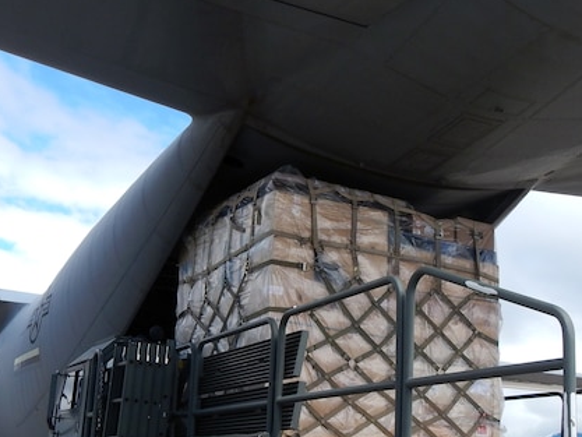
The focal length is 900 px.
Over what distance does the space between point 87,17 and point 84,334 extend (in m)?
5.64

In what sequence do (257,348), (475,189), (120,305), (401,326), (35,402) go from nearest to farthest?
(401,326)
(257,348)
(475,189)
(120,305)
(35,402)

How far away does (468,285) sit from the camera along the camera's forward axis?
478 cm

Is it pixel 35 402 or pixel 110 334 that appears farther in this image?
pixel 35 402

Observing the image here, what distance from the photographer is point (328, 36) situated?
6.67m

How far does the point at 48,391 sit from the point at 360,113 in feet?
25.0

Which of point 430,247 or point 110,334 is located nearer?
point 430,247

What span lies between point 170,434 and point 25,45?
3.85 meters

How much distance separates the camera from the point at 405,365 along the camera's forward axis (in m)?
5.28

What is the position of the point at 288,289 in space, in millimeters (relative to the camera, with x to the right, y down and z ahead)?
(-24, 588, 7420)

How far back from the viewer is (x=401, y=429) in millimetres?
5273

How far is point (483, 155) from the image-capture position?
778 centimetres

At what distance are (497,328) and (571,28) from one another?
312 cm

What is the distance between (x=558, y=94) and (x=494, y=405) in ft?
9.40

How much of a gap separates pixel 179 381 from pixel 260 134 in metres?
2.53

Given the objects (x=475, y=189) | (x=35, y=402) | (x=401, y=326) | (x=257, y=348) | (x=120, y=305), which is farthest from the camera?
(x=35, y=402)

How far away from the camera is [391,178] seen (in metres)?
8.25

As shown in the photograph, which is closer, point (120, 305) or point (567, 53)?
point (567, 53)

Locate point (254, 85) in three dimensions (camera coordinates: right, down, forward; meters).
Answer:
(-0.31, -1.11, 7.62)

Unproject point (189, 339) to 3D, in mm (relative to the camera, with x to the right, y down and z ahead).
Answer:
(-1018, 1214, 8953)

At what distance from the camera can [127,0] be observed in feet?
21.3

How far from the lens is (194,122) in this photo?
8486 millimetres

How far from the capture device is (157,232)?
945cm
